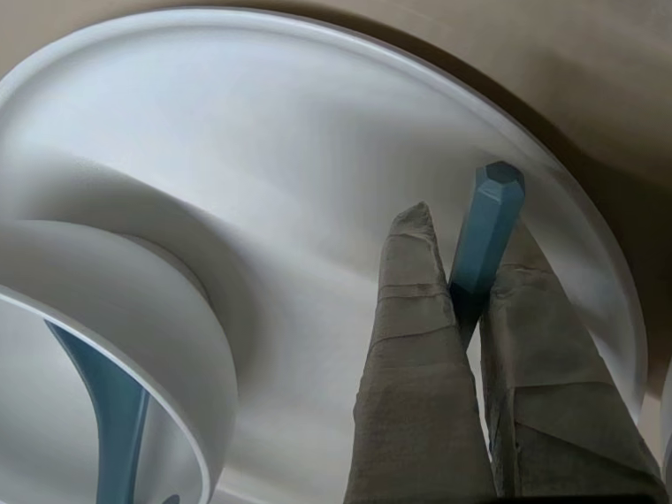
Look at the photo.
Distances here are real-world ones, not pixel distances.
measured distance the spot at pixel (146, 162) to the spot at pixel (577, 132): 5.1 inches
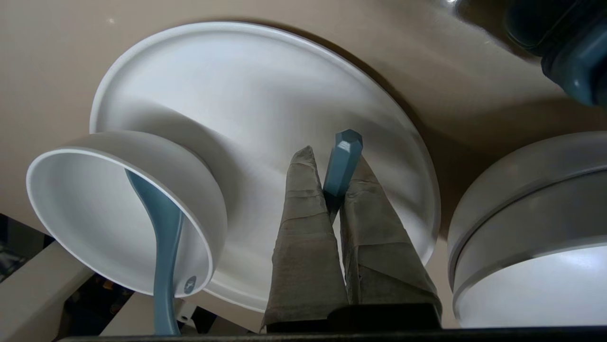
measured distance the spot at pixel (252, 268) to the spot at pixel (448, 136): 7.8 inches
